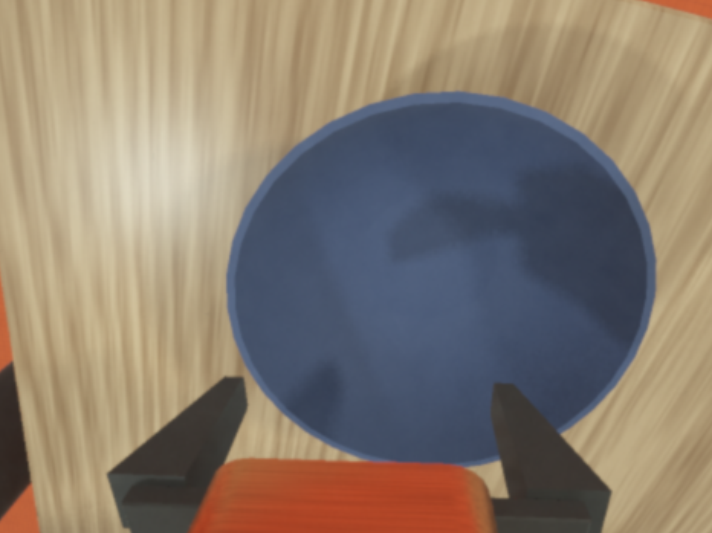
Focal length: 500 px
**Question:** the depth at the bowl at column 439, row 275, in mm? No need to be exact.
**Answer:** 223 mm

**Question:** the depth at the surface at column 456, row 451, in mm? No need to be exact.
**Answer:** 206 mm

**Question:** What's the additional depth of the surface at column 165, row 280 compared with the surface at column 350, row 440, in mm? No need to be exact.
**Answer:** 34 mm

